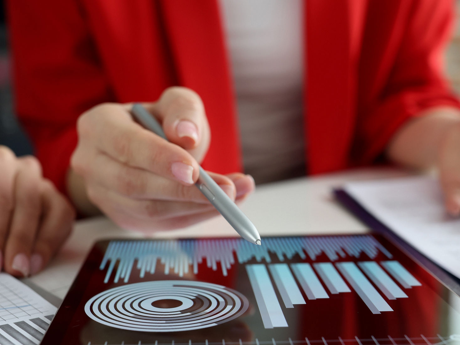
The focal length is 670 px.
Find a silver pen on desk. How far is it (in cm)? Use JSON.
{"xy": [206, 185], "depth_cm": 44.7}
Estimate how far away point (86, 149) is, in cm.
52.6
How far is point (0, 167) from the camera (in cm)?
52.6
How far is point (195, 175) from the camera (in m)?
0.445
